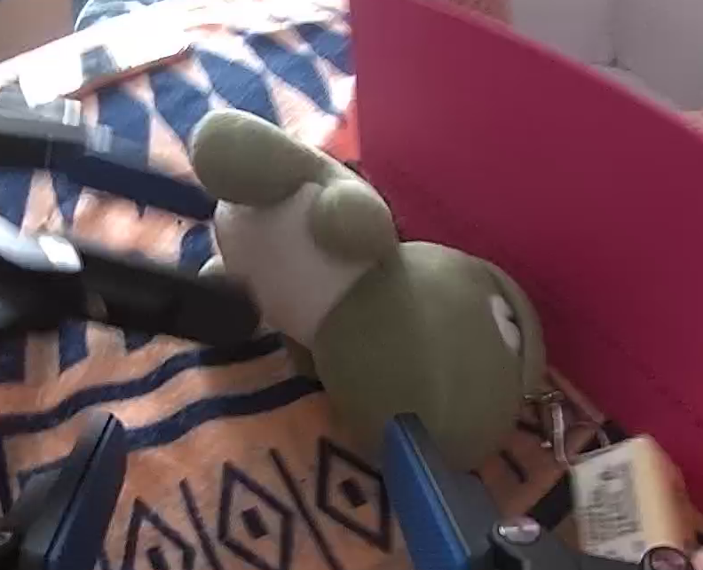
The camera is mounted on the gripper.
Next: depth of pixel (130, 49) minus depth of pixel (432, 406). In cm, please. Roughly 22.7 cm.
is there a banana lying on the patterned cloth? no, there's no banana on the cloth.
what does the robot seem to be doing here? it looks like it's reaching in to grab or move the stuffed toy.
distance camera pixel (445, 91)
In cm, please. 16.7 cm.
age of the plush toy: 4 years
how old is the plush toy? the plush toy is 4 years old.
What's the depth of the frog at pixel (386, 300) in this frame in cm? 13.4 cm, roughly.
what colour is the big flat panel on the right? deep pink
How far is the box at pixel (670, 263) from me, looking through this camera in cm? That's 12.8 cm.
